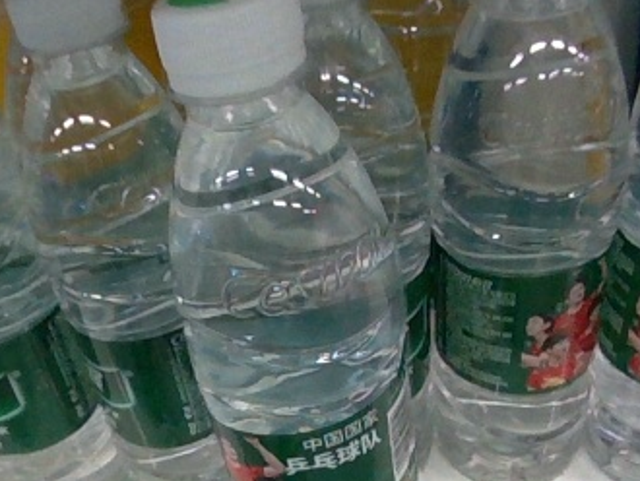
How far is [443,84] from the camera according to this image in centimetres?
25.4

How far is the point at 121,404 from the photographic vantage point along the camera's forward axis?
272 millimetres

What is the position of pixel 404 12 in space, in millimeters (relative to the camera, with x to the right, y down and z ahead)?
(29, -79, 285)

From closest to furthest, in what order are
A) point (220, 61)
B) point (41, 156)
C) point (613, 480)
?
point (220, 61)
point (41, 156)
point (613, 480)

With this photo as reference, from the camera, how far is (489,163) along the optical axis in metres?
0.246

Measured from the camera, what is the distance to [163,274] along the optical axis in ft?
0.805

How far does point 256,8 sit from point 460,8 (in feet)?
0.469

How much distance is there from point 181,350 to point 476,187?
11.0 centimetres

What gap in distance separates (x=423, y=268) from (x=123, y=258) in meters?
0.101

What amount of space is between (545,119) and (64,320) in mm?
175

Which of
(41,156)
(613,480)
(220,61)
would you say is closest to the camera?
(220,61)

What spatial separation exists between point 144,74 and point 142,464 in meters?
0.149

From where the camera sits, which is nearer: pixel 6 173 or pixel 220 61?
pixel 220 61

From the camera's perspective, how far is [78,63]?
0.229 m

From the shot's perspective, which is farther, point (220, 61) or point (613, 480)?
point (613, 480)

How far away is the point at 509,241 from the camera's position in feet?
0.831

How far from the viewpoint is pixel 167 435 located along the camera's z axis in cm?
27.8

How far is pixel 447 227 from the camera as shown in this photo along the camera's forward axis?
264 millimetres

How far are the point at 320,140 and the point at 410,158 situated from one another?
7.2 cm

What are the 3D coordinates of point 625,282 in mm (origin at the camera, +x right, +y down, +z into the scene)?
(104, 15, 273)

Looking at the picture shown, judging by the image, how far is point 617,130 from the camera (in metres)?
0.248

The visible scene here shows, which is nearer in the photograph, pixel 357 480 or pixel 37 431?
pixel 357 480

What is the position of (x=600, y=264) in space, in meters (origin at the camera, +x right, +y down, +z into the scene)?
(0.093, 0.009, 0.266)
